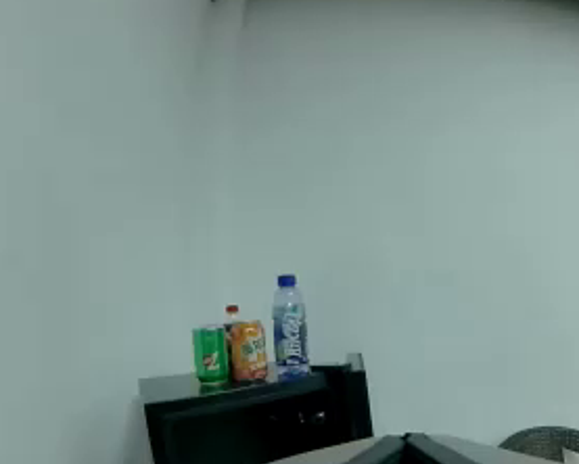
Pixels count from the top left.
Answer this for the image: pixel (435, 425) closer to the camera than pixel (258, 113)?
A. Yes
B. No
A
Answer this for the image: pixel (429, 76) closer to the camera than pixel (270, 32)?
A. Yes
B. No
A
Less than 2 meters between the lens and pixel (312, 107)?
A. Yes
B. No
A
